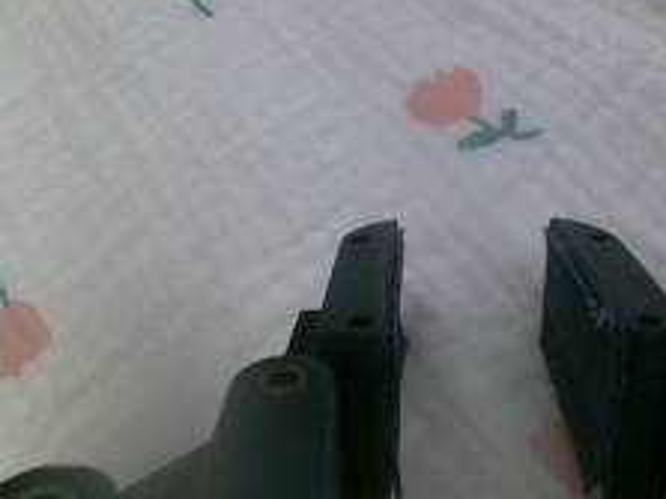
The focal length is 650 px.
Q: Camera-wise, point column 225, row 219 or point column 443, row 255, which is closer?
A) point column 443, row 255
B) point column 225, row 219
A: A
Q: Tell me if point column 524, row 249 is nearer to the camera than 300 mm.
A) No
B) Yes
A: B
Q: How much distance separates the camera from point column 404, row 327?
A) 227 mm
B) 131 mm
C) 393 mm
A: B
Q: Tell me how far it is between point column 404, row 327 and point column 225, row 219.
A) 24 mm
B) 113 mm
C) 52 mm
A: C
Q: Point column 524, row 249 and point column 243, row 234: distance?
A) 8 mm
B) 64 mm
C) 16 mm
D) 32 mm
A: B
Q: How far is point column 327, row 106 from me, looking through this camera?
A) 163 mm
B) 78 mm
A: A
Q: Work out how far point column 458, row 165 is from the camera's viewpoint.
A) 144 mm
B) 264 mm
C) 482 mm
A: A
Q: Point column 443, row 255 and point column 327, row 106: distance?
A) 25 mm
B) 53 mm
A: B
